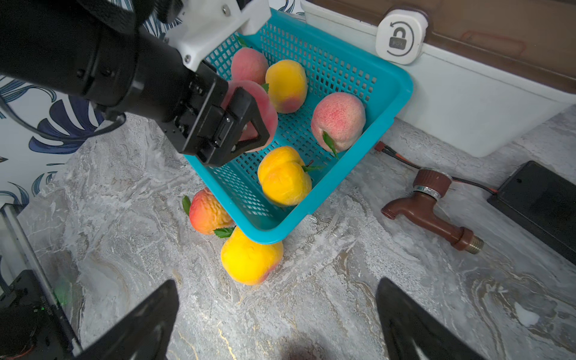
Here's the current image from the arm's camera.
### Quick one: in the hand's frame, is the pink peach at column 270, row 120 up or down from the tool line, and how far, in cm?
3.6 centimetres up.

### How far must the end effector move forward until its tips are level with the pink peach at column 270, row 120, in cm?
About 17.9 centimetres.

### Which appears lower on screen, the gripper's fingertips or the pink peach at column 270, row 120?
The gripper's fingertips.

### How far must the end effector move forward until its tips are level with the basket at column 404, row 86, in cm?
About 19.6 centimetres.

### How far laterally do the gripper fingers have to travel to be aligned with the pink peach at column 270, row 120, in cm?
1.2 centimetres to the left.

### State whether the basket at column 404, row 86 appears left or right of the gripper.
Right.

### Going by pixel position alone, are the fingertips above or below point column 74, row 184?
Below.

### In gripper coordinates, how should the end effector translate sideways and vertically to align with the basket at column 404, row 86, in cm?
14.6 centimetres to the right and 7.1 centimetres up.

